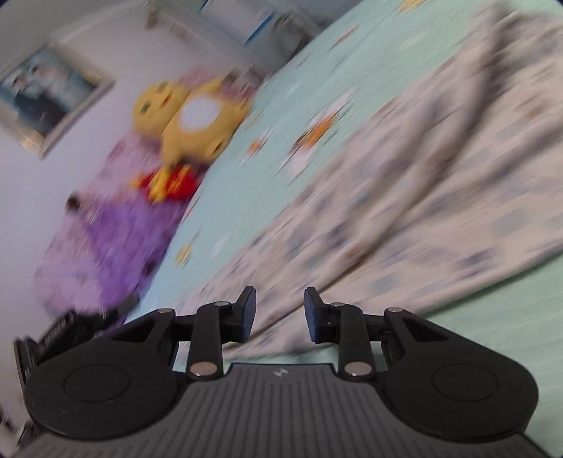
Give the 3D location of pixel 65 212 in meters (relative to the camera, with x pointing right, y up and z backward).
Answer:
(-1.073, 0.094, -0.955)

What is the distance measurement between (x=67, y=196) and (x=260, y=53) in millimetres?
2036

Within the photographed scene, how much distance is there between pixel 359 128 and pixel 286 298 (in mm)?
210

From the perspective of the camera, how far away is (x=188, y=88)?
146.3 centimetres

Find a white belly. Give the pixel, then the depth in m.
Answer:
[192, 120], 1.145 m

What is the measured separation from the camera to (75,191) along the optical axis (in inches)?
40.36

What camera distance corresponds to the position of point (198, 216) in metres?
0.77

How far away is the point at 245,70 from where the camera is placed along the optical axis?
2.09m

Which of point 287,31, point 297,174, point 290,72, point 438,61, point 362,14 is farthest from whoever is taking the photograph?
point 287,31

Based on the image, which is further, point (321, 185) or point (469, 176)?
point (321, 185)

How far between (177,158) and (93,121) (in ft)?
2.32

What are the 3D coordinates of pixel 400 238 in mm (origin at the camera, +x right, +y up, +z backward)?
(78, -5, -162)

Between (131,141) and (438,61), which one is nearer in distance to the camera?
(438,61)

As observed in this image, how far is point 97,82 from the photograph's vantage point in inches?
47.67

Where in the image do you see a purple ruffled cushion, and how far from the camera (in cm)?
[116, 240], 94.4 cm

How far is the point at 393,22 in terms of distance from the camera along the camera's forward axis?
40.6 centimetres

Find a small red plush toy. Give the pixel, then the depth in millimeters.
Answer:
(169,181), 1095 millimeters

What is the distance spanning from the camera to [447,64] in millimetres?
197

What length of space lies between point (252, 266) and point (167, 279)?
0.47 m

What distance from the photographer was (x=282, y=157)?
17.69 inches
